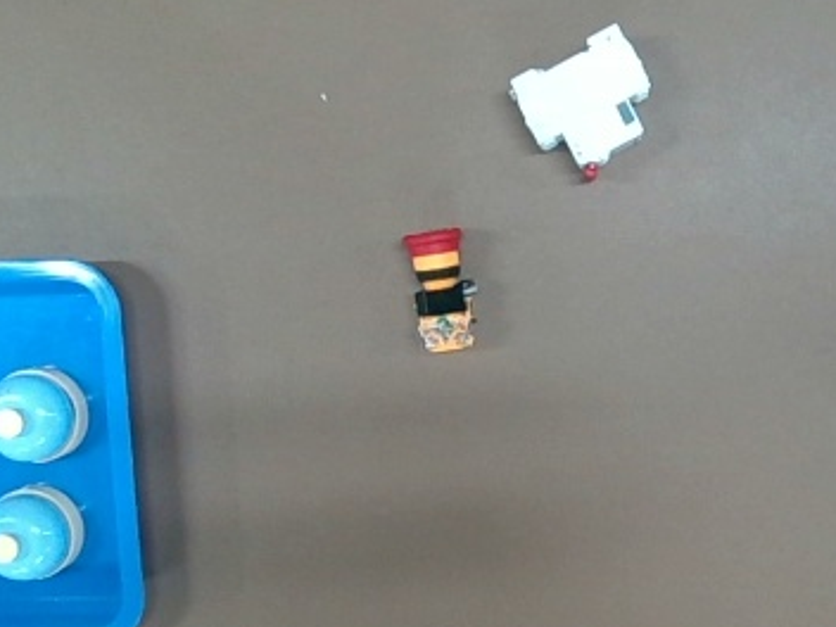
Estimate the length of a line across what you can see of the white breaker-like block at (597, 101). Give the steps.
Physical size ≈ 7.7 cm
Endpoints: (533, 137), (646, 76)
Size in the image = sqrt((646 - 533)^2 + (137 - 76)^2) = 128 px
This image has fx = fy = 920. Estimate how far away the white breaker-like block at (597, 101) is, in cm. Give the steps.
Distance from the camera = focal length * physical size / size in the image = 920 * 7.7 / 128 = 55.3 cm
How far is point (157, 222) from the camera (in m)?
0.614
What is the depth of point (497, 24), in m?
0.587
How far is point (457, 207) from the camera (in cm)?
60.2
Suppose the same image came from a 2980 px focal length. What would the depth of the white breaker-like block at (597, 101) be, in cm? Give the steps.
Distance from the camera = focal length * physical size / size in the image = 2980 * 7.7 / 128 = 179.3 cm
